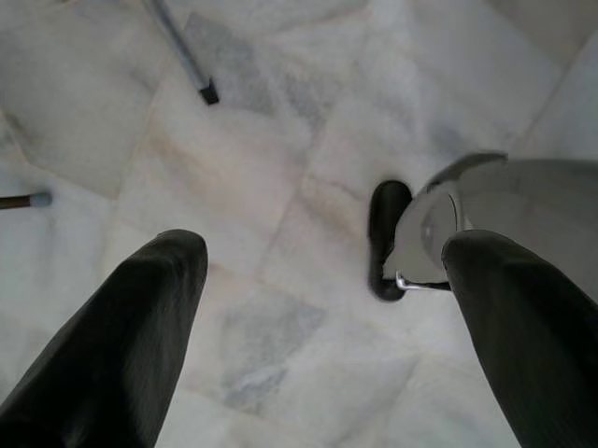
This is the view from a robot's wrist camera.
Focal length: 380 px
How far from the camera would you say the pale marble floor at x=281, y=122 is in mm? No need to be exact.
559
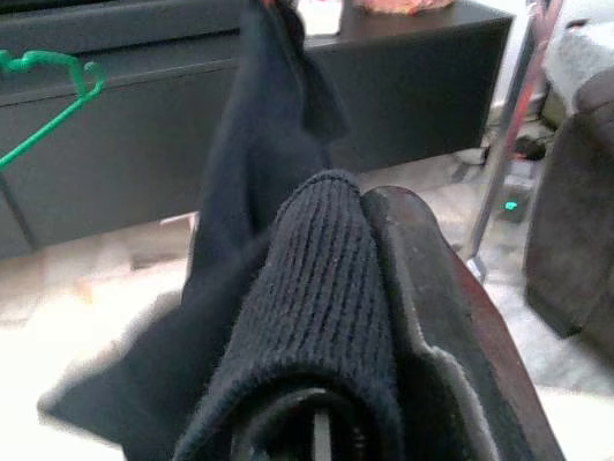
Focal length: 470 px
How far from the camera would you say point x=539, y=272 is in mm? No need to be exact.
1052
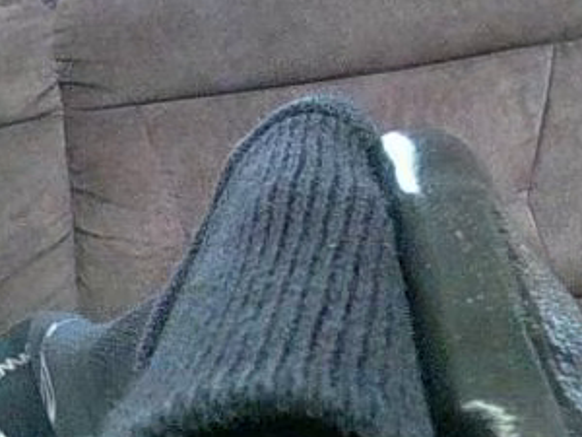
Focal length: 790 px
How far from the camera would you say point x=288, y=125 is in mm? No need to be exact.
82
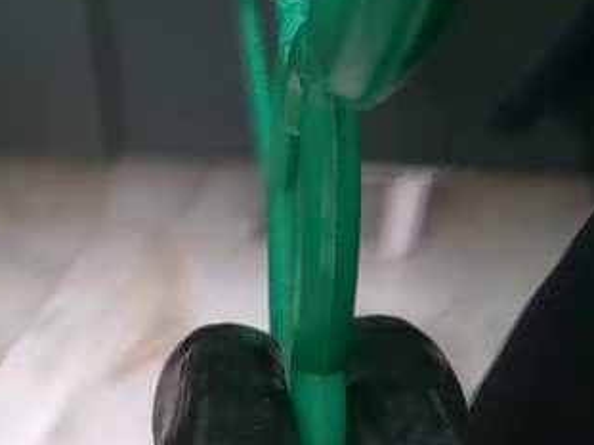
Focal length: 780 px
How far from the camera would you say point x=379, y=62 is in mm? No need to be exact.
64
